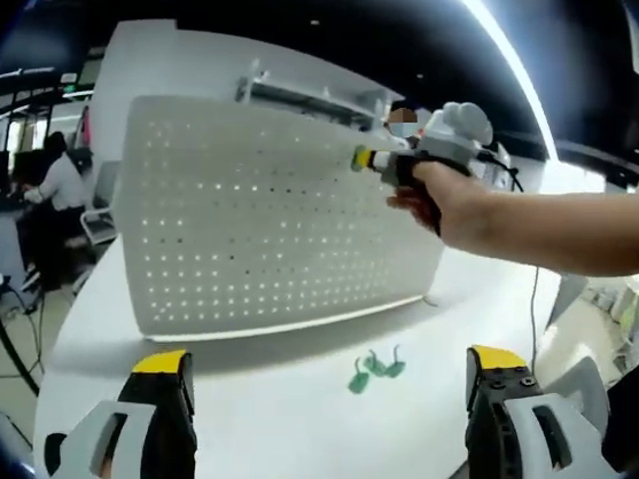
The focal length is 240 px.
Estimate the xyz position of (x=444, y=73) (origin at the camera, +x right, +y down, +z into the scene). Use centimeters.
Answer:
(171.4, -230.9, 247.6)

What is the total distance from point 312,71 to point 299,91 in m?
0.855

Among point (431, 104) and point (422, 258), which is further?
point (431, 104)

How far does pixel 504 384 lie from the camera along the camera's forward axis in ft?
0.192

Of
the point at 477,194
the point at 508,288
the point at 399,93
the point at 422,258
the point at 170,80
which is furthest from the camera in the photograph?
the point at 399,93

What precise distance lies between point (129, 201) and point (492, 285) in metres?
1.144

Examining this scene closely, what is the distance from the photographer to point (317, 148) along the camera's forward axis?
1.153ft

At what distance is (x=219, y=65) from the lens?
6.722 ft

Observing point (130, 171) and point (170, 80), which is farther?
point (170, 80)

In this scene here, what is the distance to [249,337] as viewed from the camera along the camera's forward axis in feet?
1.307

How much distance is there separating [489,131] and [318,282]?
362 mm

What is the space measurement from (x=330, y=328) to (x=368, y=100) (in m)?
3.314

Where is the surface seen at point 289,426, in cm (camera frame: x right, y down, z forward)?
(-4.0, 23.7, 24.0)

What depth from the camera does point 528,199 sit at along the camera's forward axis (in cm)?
14.2

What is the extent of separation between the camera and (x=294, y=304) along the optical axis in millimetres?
429

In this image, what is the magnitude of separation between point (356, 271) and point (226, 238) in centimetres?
26.0

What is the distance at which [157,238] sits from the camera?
28.0 cm

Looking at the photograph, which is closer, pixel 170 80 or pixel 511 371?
pixel 511 371

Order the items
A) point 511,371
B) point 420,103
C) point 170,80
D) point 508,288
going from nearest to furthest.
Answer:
1. point 511,371
2. point 508,288
3. point 170,80
4. point 420,103

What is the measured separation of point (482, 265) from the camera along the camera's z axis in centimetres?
108.0

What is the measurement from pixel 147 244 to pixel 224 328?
190mm

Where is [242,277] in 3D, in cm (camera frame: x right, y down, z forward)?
(-12.0, 6.0, 36.4)

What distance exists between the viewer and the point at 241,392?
28.0 cm
